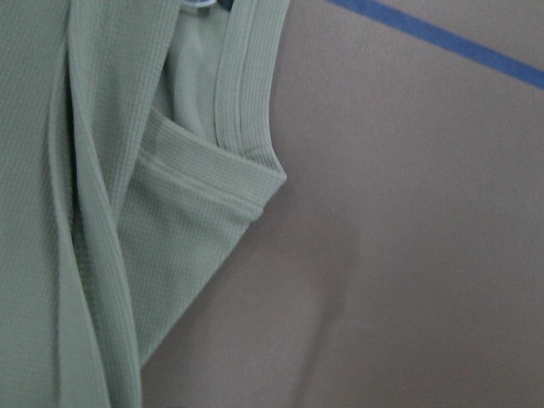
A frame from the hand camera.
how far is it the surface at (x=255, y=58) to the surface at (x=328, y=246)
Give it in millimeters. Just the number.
100
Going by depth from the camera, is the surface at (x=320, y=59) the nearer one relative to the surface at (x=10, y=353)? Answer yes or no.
no
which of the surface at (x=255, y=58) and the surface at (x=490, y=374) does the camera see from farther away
surface at (x=490, y=374)
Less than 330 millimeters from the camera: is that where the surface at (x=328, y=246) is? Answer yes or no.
yes
